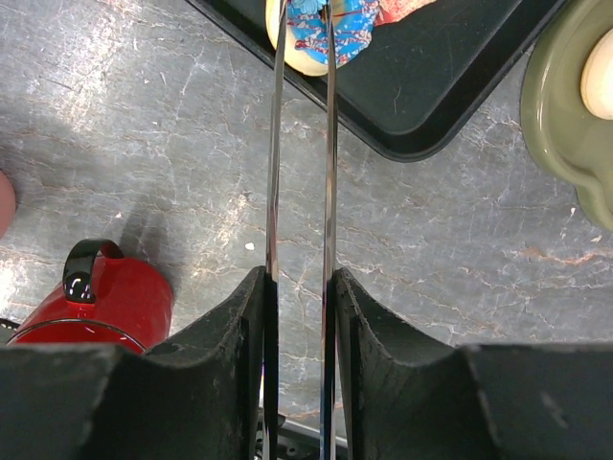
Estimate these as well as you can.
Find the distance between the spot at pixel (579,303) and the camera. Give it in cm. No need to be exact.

The camera is 39 centimeters from the spot at pixel (579,303).

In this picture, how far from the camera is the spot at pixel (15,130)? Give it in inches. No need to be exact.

It's about 9 inches away.

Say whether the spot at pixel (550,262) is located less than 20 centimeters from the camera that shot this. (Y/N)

N

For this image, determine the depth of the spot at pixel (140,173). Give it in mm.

Roughly 262 millimeters from the viewpoint.

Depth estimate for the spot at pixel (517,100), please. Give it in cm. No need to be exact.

Around 28 centimeters.

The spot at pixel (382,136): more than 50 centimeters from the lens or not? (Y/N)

N

